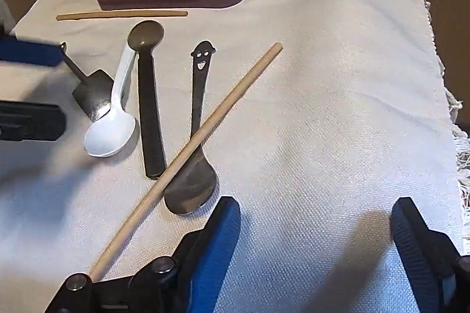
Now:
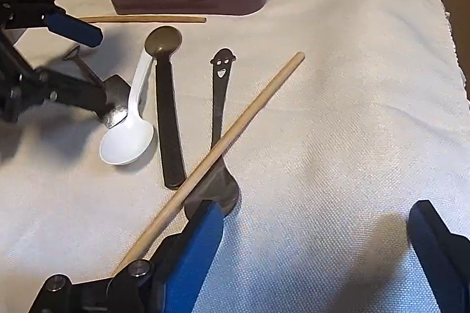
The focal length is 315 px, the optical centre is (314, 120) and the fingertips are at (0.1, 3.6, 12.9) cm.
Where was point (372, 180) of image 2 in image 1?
[345, 166]
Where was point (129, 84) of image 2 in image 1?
[113, 79]
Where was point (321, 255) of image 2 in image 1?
[299, 245]
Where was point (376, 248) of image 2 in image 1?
[353, 239]
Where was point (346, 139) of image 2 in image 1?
[321, 127]
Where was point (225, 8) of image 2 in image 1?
[207, 2]
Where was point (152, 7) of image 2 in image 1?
[135, 2]
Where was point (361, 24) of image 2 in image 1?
[338, 14]
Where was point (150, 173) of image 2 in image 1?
[132, 164]
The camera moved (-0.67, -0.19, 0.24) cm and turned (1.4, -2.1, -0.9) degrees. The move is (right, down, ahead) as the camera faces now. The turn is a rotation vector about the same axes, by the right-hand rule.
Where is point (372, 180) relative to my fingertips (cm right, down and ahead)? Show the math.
Same point in image 1: (345, 166)
Lens distortion: small
With the camera's turn undone = (345, 166) rotated by (-1.4, 2.1, 0.9) degrees = (356, 175)
Disparity in x = 356 - 372 = -16 px
Pixels from centre = 356 - 314 = 42 px
Depth = (focal length × move right - pixels from centre × move ahead) / disparity = (315 × (-0.67) - 42 × 0.24) / (-16) = (-211.05 - 10.08) / (-16) = -221.13 / (-16) = 13.8 cm
Right of the camera = (x - centre x) × depth / focal length = (372 - 314) × 13.8 / 315 = 2.5 cm
Down from the camera = (y - centre y) × depth / focal length = (180 - 120) × 13.8 / 315 = 2.6 cm
From the fingertips = (right, down, depth) - fingertips = (2.5, 2.6, 13.8) - (0.1, 3.6, 12.9) = (2.4, -1.0, 0.9) cm
If I closed now, would that point be between the fingertips? maybe
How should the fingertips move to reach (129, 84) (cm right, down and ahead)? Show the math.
Same point in image 1: (113, 79)
Lens distortion: too large to triangulate
Depth ≈ 20.0 cm
Right of the camera ≈ -13.5 cm
Down from the camera ≈ -2.6 cm
From the fingertips = (right, down, depth) - fingertips = (-13.5, -2.6, 20.0) - (0.1, 3.6, 12.9) = (-13.6, -6.2, 7.1) cm
If I closed now, would that point be between the fingertips? no
